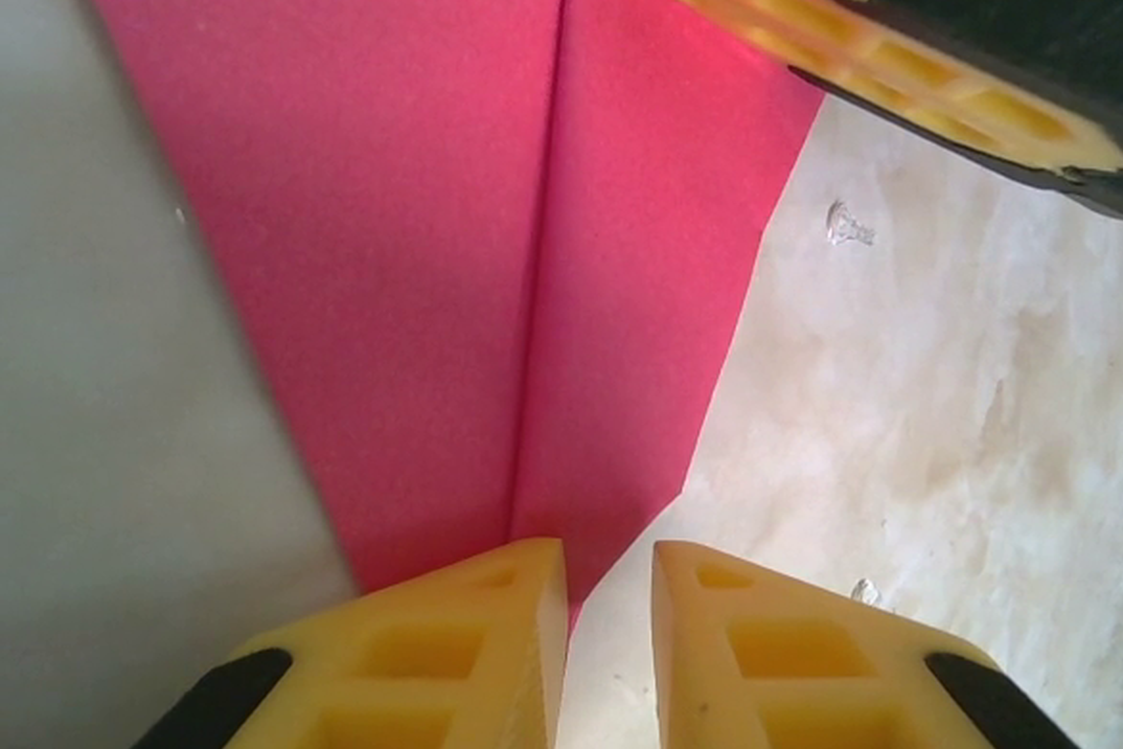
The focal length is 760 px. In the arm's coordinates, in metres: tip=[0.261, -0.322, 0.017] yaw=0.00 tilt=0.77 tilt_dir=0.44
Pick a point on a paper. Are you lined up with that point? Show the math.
Paper: at (483, 177)
Going straight down, the gripper lands at: (582, 560)
Error right in the image ≈ -0.012 m
Error up in the image ≈ 0.048 m
Image right, in the arm's axes = (cos(yaw), sin(yaw)) = (cos(0.00), sin(0.00)) = (1.000, 0.000)
Image up, in the arm's axes = (-sin(yaw), cos(yaw)) = (0.000, 1.000)
Move = error right · image right + error up · image up = -0.012 · (1.000, 0.000) + 0.048 · (0.000, 1.000) = (-0.012, 0.048) m
New position = tip + move = (0.261, -0.322) + (-0.012, 0.048) = (0.249, -0.274) m
Distance to move = √((-0.012)² + 0.048²) = 0.049 m
Lined up (within 0.02 m)? 0.049 ≥ 0.02, so no
